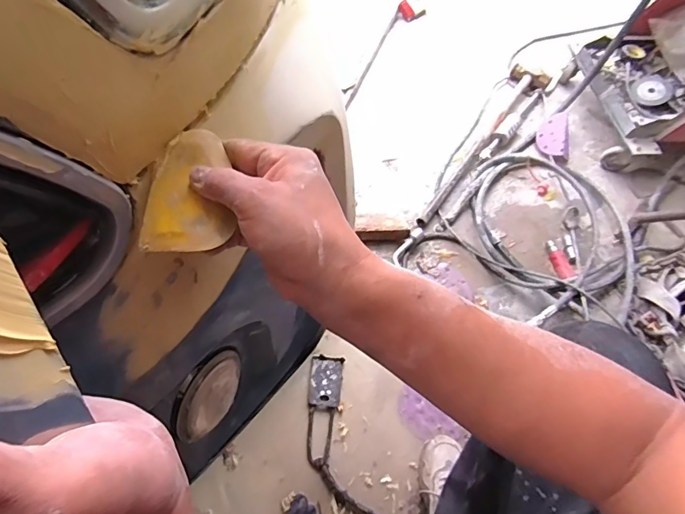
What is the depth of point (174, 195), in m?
0.322
